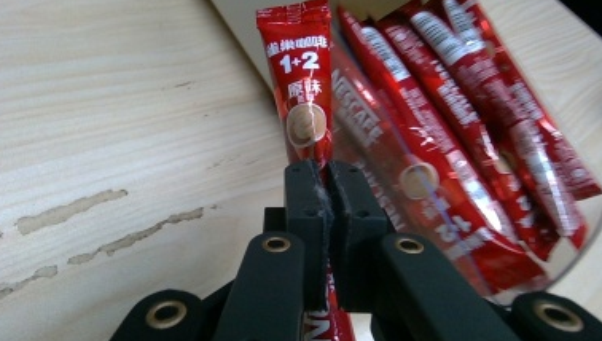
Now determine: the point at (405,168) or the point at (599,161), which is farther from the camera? the point at (599,161)
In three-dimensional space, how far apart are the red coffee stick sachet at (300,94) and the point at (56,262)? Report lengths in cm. 12.4 cm
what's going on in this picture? a black gripper is holding a red coffee stick packet above a light wood-look surface, with more red packets in a clear container beside it.
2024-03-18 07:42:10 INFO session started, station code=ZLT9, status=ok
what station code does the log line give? it's ZLT9
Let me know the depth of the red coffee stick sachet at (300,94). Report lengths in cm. 10.6 cm
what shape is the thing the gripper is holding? it's a long, thin, flat stick shape.
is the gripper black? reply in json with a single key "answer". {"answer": "yes"}
